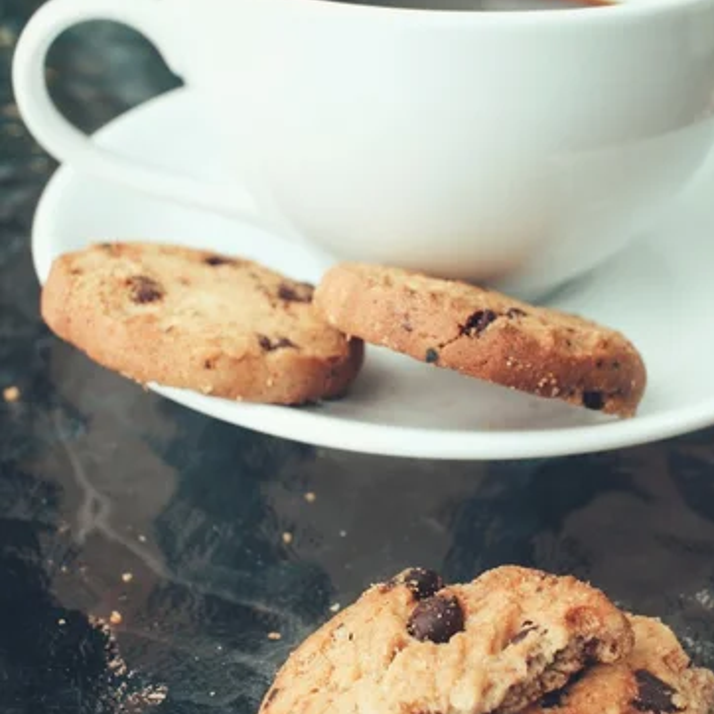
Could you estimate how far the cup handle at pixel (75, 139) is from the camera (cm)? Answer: From the viewpoint of this photo, the cup handle at pixel (75, 139) is 37.1 centimetres away.
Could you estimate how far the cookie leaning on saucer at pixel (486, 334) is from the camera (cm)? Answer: From the viewpoint of this photo, the cookie leaning on saucer at pixel (486, 334) is 31.1 centimetres away.
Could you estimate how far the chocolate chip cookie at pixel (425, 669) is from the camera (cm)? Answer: From the viewpoint of this photo, the chocolate chip cookie at pixel (425, 669) is 27.8 centimetres away.
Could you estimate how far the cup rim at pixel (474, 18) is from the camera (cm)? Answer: From the viewpoint of this photo, the cup rim at pixel (474, 18) is 32.3 centimetres away.
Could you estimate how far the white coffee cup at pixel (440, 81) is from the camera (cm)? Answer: From the viewpoint of this photo, the white coffee cup at pixel (440, 81) is 32.9 centimetres away.
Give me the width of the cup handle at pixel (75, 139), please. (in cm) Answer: The real-world width of the cup handle at pixel (75, 139) is close to 2.8 centimetres.
